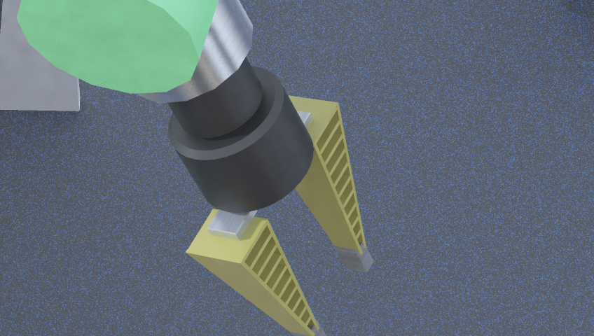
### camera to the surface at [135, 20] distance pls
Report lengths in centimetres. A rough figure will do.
Roughly 102 centimeters.

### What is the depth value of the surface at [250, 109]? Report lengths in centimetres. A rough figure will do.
Roughly 112 centimeters.

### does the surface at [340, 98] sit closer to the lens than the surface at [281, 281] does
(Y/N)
N.

